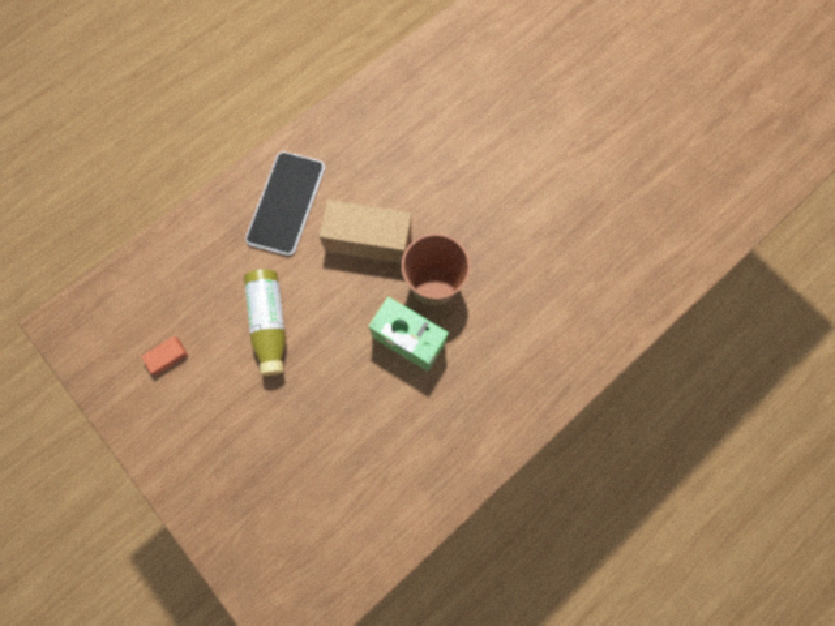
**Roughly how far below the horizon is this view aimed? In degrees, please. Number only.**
75

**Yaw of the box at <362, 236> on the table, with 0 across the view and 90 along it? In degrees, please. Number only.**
10

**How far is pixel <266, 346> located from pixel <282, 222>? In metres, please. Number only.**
0.19

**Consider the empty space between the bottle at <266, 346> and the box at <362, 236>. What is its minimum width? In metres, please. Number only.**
0.07

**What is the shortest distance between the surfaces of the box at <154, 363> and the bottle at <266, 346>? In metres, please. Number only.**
0.09

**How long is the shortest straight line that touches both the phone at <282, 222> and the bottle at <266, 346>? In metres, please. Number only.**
0.04

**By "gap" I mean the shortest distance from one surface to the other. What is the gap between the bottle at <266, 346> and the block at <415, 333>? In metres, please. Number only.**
0.12

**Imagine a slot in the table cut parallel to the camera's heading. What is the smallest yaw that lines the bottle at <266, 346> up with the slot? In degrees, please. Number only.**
11

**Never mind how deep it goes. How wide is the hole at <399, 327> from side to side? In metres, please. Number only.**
0.02

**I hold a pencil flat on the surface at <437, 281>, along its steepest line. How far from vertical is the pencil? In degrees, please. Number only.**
90

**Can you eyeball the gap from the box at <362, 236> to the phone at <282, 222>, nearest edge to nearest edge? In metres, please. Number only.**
0.03

